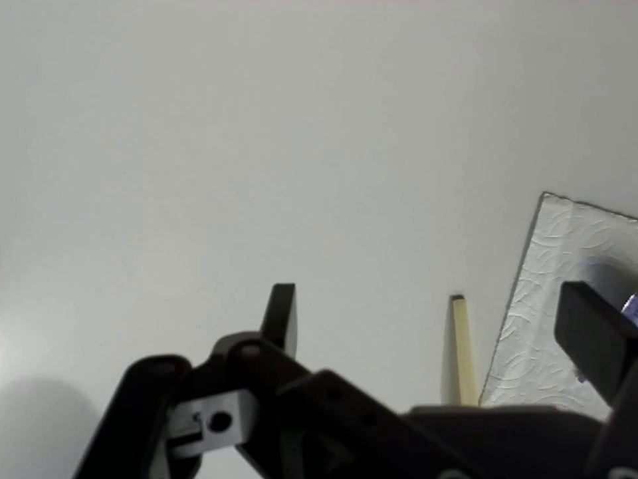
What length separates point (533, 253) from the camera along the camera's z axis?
337mm

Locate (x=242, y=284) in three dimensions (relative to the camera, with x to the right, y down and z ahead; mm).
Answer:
(-53, 31, 338)

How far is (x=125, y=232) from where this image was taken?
13.22 inches

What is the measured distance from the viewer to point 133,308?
0.34 meters

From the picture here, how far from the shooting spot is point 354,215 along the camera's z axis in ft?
1.10

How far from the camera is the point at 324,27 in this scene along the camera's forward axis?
33.0 cm

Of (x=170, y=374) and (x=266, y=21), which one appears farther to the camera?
(x=266, y=21)

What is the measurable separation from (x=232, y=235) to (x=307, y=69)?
0.405ft

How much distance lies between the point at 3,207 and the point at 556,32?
1.288ft

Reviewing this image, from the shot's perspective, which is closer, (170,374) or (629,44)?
(170,374)

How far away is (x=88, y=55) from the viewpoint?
0.33 metres

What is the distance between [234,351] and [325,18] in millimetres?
278

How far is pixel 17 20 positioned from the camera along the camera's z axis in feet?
1.08

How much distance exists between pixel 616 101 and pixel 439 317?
195mm

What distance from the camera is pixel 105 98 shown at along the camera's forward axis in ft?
1.09

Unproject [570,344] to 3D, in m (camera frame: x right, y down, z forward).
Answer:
(0.079, 0.033, 0.149)

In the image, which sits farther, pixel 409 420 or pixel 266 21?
pixel 266 21

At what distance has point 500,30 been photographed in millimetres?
330

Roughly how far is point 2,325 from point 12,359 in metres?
0.02

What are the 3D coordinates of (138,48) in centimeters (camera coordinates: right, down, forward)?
(-12.0, -12.7, 33.0)

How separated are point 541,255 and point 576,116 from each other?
10.0 centimetres
